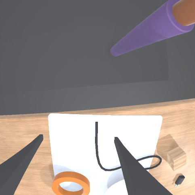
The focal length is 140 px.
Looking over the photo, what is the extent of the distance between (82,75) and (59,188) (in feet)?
3.089

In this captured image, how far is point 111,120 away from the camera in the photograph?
1.014 feet

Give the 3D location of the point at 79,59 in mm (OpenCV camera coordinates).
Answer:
(-151, -319, 1131)

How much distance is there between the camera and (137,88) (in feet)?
3.972

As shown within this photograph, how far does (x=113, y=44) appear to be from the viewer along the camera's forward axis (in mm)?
1117

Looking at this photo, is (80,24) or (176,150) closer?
(176,150)

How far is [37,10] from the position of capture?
39.40 inches

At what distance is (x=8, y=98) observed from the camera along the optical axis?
45.84 inches

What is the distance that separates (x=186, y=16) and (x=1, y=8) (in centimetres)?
156.3

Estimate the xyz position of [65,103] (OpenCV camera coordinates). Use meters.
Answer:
(-0.288, 0.057, 1.208)

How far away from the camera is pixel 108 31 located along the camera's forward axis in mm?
1089

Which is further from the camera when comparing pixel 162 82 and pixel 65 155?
pixel 162 82

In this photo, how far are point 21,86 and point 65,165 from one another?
3.501ft

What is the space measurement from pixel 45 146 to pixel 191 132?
0.412 meters

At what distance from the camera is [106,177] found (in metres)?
0.348

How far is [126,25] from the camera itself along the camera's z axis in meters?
1.083
